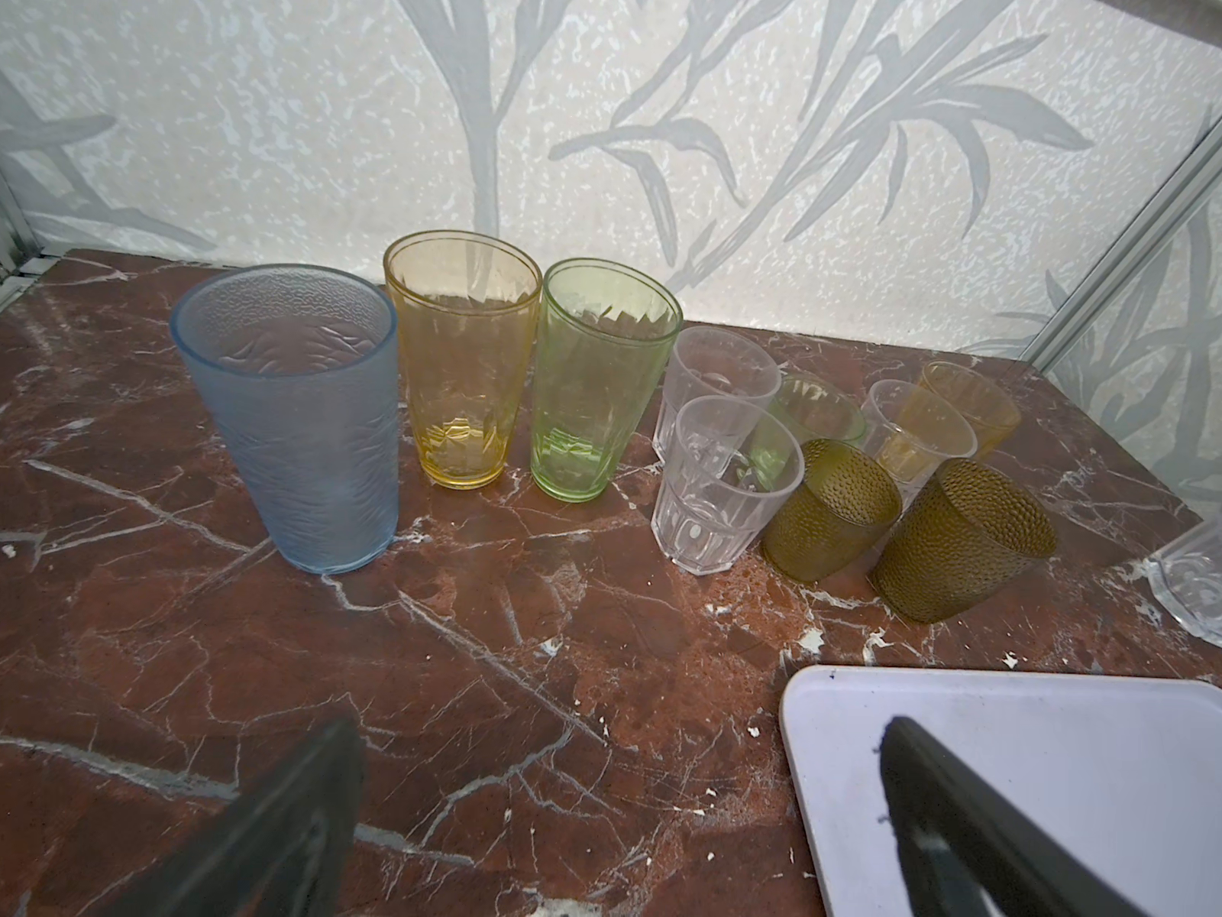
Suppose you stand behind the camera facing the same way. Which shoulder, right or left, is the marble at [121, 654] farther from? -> right
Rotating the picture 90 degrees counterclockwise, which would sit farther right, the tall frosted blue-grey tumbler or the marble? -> the marble
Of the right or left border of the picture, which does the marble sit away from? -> right
